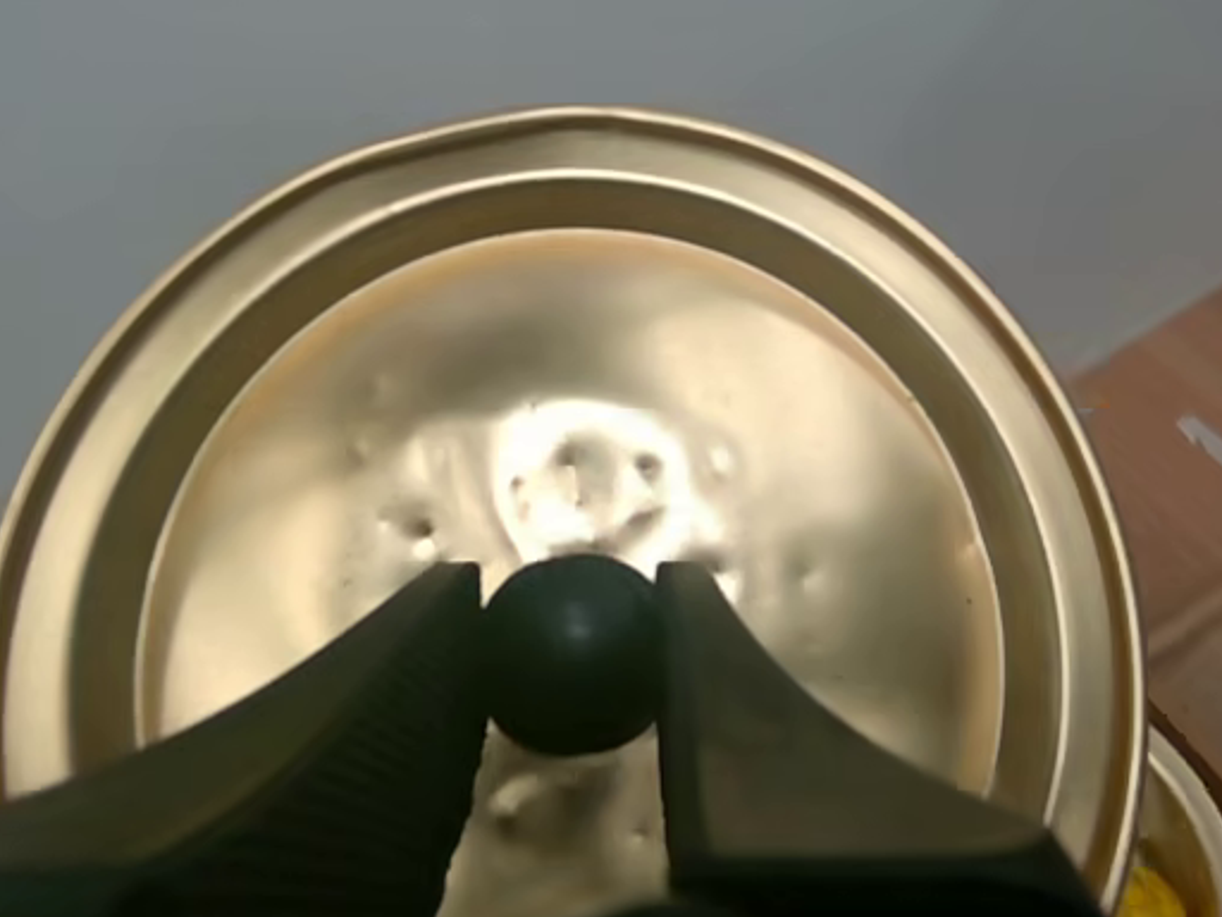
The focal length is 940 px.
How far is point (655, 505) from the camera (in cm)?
14.7
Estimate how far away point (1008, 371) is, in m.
0.143
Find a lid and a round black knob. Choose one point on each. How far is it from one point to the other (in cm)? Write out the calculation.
Lid: pixel (638, 335), depth ≈ 15.2 cm
Round black knob: pixel (569, 626), depth ≈ 11.8 cm
Gap across the image ≈ 3.8 cm
Depth gap = 15.2 − 11.8 = 3.4 cm
Distance = √(gap across the image² + depth gap²) = √(3.8² + 3.4²) = 5.1 cm
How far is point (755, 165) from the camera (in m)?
0.149
